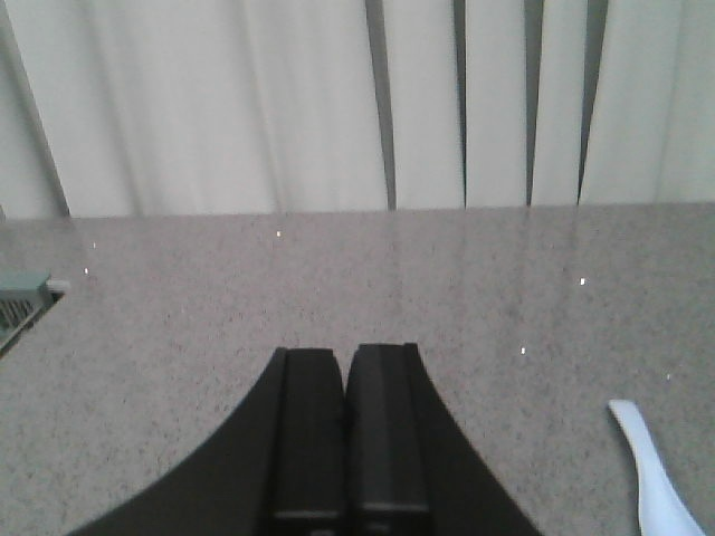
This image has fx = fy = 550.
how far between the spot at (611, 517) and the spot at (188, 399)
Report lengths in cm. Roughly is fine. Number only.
33
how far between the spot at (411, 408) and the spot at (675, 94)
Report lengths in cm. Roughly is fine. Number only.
70
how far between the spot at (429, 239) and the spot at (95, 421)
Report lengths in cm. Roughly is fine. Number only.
40
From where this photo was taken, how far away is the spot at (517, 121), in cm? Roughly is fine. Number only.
67
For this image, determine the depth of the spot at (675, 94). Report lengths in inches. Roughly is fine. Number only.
26
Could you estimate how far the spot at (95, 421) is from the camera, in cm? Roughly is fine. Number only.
46
